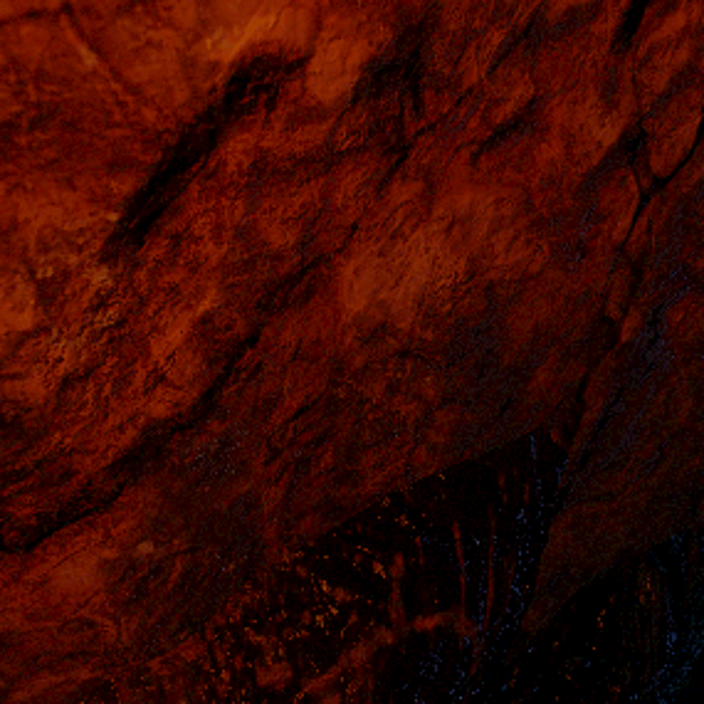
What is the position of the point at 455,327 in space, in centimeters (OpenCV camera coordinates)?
(20, -5, 148)

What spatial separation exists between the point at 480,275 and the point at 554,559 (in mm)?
977

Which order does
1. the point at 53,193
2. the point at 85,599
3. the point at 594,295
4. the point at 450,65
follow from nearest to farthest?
the point at 53,193 < the point at 450,65 < the point at 85,599 < the point at 594,295

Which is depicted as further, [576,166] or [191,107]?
[576,166]

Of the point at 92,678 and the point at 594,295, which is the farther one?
the point at 594,295

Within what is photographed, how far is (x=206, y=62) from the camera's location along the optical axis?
86 cm

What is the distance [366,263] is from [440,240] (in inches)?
6.6

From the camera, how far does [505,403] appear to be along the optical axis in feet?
5.43

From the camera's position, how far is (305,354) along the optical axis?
50.5 inches

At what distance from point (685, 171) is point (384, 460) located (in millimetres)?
862

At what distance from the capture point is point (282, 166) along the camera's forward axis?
1.03m

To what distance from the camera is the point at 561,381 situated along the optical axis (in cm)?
172

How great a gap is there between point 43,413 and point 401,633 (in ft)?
2.85

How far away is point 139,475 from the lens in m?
1.16

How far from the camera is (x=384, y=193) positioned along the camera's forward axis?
1.19m

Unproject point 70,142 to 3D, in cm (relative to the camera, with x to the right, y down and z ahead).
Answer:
(-28, -21, 83)

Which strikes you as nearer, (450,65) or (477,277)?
(450,65)

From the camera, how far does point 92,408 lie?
1045 millimetres

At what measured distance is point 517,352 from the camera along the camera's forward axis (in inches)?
63.2

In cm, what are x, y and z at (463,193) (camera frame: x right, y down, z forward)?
(19, -27, 132)

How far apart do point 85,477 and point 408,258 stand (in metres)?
0.61

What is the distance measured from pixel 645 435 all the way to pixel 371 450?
2.82 ft

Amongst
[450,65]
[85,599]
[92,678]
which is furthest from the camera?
[92,678]
